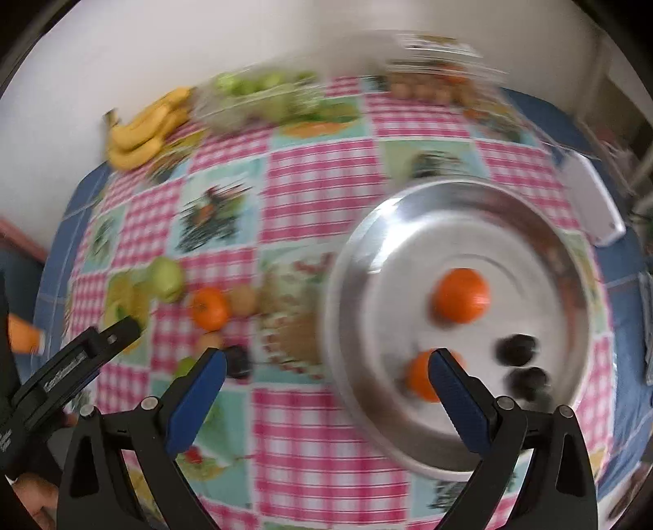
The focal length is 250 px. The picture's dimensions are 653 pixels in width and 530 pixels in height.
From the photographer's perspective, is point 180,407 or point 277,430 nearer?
point 180,407

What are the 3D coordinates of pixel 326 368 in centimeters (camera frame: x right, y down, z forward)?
(0.1, 5.5, 15.0)

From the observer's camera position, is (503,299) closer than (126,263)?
Yes

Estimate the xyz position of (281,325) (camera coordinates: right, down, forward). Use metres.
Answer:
(-0.035, 0.037, 0.198)

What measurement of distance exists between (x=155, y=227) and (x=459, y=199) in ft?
1.14

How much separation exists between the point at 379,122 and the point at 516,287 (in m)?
0.24

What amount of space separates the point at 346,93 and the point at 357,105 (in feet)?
0.15

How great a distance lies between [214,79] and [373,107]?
247 mm

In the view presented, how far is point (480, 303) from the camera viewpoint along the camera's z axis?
144mm

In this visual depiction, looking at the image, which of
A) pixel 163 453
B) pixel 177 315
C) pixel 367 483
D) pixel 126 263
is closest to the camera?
pixel 163 453

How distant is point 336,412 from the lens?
6.61 inches

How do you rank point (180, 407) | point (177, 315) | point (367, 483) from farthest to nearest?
point (177, 315) > point (367, 483) > point (180, 407)

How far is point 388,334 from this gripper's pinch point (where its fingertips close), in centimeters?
6.9

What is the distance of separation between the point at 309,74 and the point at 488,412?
409 mm

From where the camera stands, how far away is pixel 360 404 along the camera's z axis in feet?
0.47

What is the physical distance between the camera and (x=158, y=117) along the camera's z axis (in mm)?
284

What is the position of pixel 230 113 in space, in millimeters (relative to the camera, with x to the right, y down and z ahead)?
(-121, -213, 252)

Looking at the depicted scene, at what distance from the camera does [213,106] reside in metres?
0.25

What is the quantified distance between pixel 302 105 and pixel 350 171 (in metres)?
0.12

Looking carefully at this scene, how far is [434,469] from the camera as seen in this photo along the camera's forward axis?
113mm

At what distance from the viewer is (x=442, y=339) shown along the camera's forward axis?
17.3 centimetres

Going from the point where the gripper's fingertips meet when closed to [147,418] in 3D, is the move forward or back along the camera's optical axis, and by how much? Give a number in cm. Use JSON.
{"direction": "back", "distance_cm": 7.4}

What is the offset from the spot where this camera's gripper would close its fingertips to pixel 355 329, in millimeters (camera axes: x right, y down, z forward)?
(20, -1, 46)

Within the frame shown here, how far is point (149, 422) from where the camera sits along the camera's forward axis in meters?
0.05

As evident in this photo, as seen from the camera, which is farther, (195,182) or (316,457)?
(195,182)

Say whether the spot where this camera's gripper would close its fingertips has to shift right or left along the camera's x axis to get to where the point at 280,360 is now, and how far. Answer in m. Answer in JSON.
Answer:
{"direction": "left", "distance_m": 0.037}

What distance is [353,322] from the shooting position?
0.17 metres
